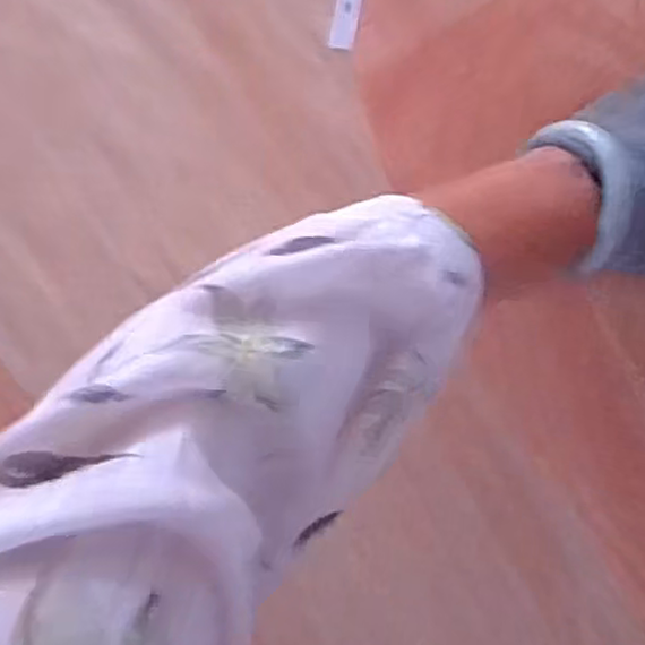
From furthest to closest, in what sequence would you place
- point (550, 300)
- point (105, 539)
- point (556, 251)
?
point (550, 300), point (556, 251), point (105, 539)

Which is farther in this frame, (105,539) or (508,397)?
(508,397)

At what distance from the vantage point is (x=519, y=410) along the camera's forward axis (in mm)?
414

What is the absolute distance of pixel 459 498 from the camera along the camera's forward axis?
0.42 metres

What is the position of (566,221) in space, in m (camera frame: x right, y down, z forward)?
(0.111, -0.046, 0.362)

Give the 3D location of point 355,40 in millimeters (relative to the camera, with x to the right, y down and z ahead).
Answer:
(18, -150, 425)

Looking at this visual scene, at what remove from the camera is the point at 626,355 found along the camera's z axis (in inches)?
16.33

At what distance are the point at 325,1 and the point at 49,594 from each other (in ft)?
1.12

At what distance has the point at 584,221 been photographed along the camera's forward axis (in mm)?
360

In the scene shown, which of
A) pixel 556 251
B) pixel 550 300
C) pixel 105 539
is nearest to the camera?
pixel 105 539

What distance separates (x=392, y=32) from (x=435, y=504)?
24.9cm

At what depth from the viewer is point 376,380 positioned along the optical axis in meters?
0.27

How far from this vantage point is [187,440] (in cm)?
20.9

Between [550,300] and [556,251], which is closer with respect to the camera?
[556,251]

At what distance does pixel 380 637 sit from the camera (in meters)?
0.41

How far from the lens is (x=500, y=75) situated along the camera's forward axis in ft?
1.37

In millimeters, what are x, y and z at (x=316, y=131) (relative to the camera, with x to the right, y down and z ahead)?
(-3, -102, 427)

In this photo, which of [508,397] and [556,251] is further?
[508,397]

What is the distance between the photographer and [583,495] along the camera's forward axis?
41.9cm

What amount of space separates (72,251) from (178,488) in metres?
0.25

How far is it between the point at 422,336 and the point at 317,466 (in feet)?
0.19

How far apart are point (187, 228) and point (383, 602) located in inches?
8.62

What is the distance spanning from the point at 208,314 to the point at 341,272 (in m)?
0.05
